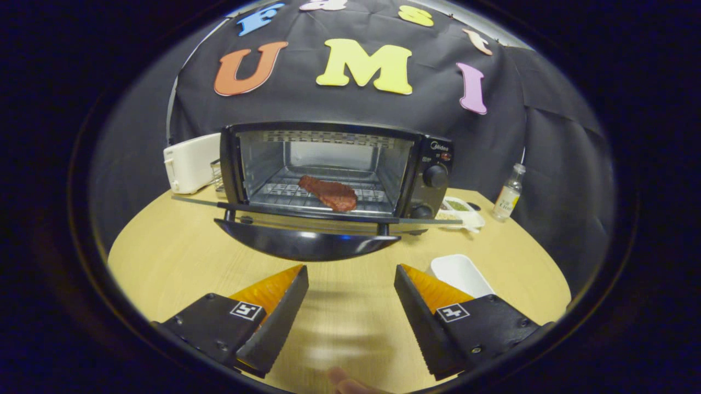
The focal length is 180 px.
Input: Estimate, in the real 3D scene, the distance from the spot at pixel (296, 80) to the spot at pixel (434, 205). Use cm. Reply in plain English.
Output: That's roughly 62.2cm.
Input: For this image, determine the depth of the spot at pixel (371, 164). Use cm. Reply in plain English.
Output: That's 45.2cm.
Input: Measure the spot at pixel (480, 212) to the spot at pixel (392, 284), straight line. Use cm. Reply in plain English.
Output: Somewhere around 40.0cm.
Input: If you measured from the camera, would the spot at pixel (297, 319) or the spot at pixel (461, 309) be closer? Reply in plain English.
Output: The spot at pixel (461, 309) is in front.
Input: how far the spot at pixel (461, 309) from the spot at pixel (371, 164)
Use cm. Reply in plain English.
Output: About 42.8cm.
